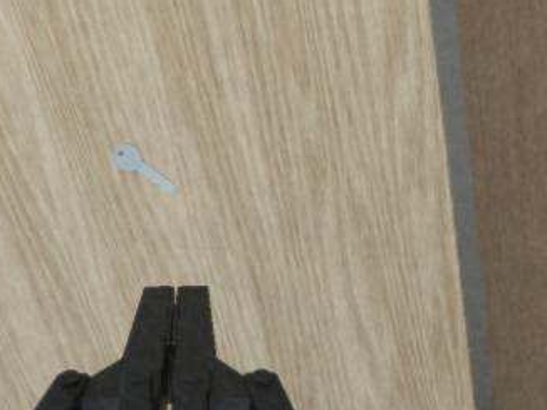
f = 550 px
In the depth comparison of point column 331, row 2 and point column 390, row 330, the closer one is point column 331, row 2.
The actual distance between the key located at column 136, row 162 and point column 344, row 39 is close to 0.161 m.
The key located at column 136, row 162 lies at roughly 0.375 m from the camera.
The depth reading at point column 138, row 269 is 0.413 m.
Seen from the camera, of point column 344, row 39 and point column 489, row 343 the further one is point column 489, row 343.
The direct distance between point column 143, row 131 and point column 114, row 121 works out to 0.021 m.
